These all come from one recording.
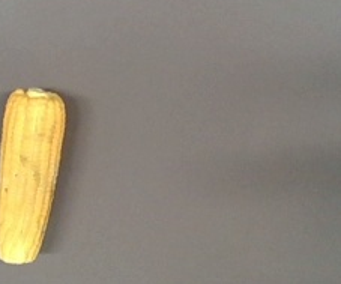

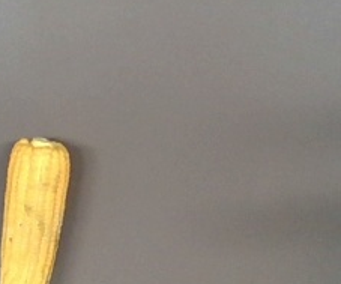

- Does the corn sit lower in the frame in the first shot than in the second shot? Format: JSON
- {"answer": "no"}
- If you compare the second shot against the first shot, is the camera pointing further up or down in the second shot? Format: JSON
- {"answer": "up"}
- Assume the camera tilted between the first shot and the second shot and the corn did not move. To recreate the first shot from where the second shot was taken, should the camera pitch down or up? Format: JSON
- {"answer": "down"}
